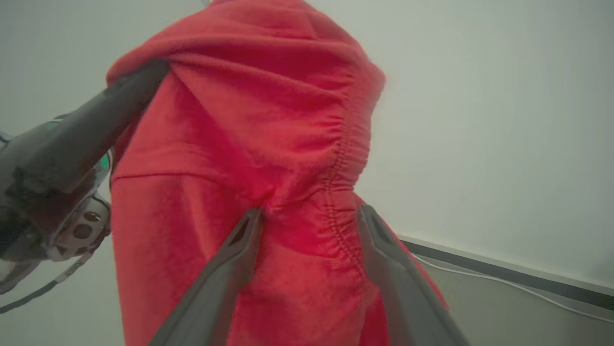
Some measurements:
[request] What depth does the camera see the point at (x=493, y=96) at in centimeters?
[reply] The point at (x=493, y=96) sits about 41.6 centimetres away.
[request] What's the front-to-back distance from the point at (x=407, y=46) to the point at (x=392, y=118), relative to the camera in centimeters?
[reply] 10.1 centimetres behind.
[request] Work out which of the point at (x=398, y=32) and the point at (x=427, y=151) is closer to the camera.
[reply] That would be the point at (x=398, y=32).
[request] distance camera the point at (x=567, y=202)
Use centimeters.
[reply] Looks like 40.8 centimetres.
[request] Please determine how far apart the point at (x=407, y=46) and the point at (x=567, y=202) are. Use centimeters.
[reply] Around 42.3 centimetres.
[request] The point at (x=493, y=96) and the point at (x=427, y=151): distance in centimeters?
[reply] The distance is about 16.5 centimetres.
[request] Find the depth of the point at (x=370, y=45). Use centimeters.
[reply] It's about 51.4 centimetres away.
